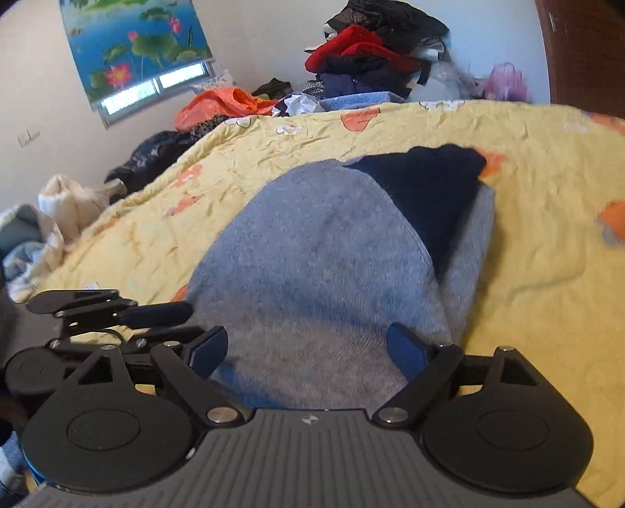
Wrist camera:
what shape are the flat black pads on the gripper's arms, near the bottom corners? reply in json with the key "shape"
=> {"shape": "round"}
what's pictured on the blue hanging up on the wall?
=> pink flowers and green leaves
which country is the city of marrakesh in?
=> morocco
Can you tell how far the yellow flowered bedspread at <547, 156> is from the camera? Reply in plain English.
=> Depth: 26.4 cm.
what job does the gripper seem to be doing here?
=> folding or handling clothes
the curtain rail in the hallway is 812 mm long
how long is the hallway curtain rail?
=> the hallway curtain rail is 812 mm long.
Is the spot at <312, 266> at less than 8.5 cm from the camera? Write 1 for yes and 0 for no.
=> 0
